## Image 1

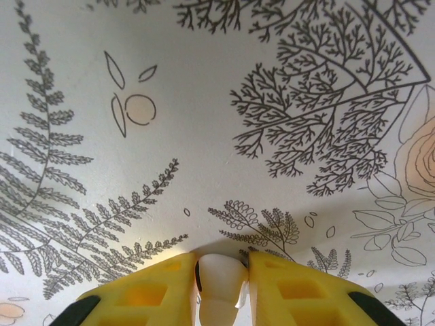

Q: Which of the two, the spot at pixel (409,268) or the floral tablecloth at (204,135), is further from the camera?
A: spot at pixel (409,268)
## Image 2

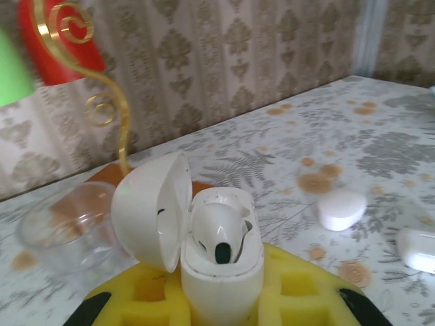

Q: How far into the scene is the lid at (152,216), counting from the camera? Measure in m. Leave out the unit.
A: 0.056
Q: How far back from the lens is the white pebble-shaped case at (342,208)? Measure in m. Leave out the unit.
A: 0.289
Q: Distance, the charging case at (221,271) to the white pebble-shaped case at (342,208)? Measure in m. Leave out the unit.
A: 0.270
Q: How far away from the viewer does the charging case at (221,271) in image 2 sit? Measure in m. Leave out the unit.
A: 0.056
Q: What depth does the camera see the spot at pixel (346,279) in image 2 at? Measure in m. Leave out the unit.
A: 0.246
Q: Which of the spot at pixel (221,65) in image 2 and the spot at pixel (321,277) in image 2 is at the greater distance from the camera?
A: spot at pixel (221,65) in image 2
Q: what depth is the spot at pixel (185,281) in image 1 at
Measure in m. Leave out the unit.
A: 0.070
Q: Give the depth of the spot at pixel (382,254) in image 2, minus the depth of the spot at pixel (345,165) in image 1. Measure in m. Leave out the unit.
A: 0.190
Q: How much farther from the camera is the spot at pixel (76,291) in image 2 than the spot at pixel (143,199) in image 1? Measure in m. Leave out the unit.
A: 0.170
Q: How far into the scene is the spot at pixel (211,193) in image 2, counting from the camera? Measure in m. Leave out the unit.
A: 0.081
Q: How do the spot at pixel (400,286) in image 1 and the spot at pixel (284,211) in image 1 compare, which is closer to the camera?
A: spot at pixel (284,211) in image 1
